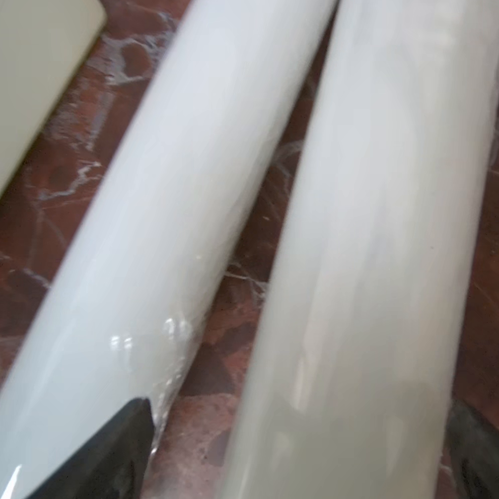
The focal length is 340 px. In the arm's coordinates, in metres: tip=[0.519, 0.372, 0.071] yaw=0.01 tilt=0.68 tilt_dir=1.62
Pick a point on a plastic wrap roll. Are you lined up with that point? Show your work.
Plastic wrap roll: pixel (112, 340)
Spot straight below the gripper: (296, 409)
Gap right in the picture ≈ -0.062 m
Gap up in the picture ≈ 0.017 m
Picture right, in the arm's axes = (cos(yaw), sin(yaw)) = (cos(0.01), sin(0.01)) = (1.000, 0.010)
Picture up, in the arm's axes = (-sin(yaw), cos(yaw)) = (-0.010, 1.000)
Move = gap right × picture right + gap up × picture up = -0.062 × (1.000, 0.010) + 0.017 × (-0.010, 1.000) = (-0.062, 0.016) m
New position = tip + move = (0.519, 0.372) + (-0.062, 0.016) = (0.457, 0.388) m
Length of the move = √((-0.062)² + 0.016²) = 0.064 m
Lined up (within 0.02 m)? 0.064 ≥ 0.02, so no
